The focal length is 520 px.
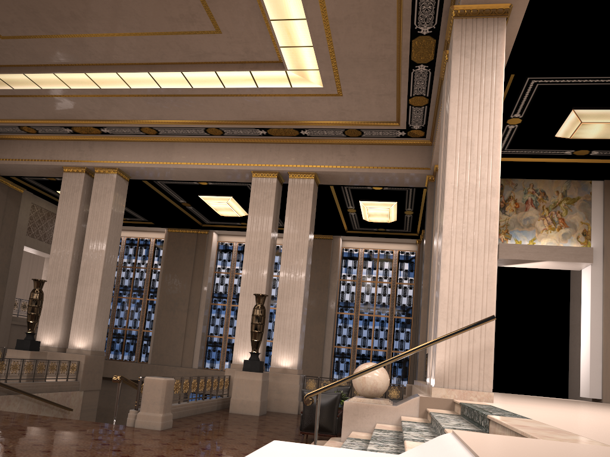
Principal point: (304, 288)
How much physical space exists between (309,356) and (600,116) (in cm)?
1295

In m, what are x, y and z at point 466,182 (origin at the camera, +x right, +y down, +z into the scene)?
(2.14, -1.40, 6.94)

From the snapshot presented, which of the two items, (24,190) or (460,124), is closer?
(460,124)

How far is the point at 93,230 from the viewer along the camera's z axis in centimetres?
1501

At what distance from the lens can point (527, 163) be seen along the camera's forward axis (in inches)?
490

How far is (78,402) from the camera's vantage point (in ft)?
45.9

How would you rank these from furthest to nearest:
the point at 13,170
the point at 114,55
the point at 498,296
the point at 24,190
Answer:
the point at 498,296 > the point at 24,190 > the point at 13,170 > the point at 114,55

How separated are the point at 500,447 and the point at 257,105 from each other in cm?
1187

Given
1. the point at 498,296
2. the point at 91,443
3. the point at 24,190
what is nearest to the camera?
the point at 91,443

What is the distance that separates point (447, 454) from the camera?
212cm

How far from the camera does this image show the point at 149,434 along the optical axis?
778cm

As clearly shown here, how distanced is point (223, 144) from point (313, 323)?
8273mm

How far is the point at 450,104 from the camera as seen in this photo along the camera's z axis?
7.15m

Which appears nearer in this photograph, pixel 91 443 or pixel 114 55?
pixel 91 443

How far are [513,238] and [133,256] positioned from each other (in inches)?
627

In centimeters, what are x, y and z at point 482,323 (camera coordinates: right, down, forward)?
(203, 40, 599)

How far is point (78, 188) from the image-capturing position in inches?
602

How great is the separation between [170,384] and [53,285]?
8.23 m

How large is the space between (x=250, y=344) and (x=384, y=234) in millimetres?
8629

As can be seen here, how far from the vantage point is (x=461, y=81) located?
7166mm

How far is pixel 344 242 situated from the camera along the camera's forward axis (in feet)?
69.7

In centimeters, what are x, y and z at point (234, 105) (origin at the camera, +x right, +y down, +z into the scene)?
(-172, -447, 1277)
